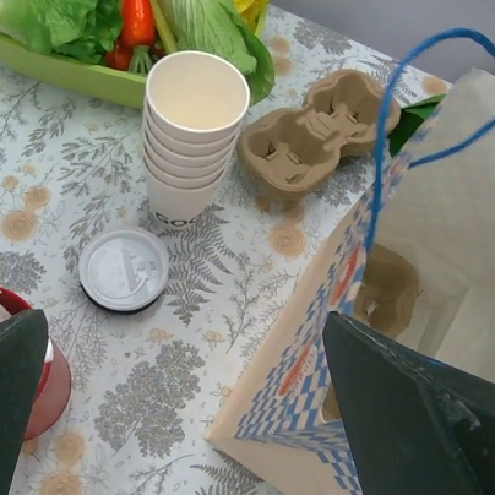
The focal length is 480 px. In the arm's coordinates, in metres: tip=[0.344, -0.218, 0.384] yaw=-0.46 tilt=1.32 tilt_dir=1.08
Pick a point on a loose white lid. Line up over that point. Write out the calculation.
Loose white lid: at (125, 268)
Going straight down, the gripper lands at: (148, 437)
Offset right in the picture ≈ -0.032 m
Offset up in the picture ≈ 0.165 m
Picture right, in the arm's axes = (cos(yaw), sin(yaw)) = (cos(-0.46), sin(-0.46)) = (0.896, -0.444)
Picture up, in the arm's axes = (-sin(yaw), cos(yaw)) = (0.444, 0.896)
Move = offset right × picture right + offset up × picture up = -0.032 × (0.896, -0.444) + 0.165 × (0.444, 0.896) = (0.045, 0.162) m
Goal = tip + move = (0.344, -0.218) + (0.045, 0.162) = (0.389, -0.056) m
Length of the move = √(0.045² + 0.162²) = 0.168 m
Already lined up (within 0.02 m)? 0.168 ≥ 0.02, so no
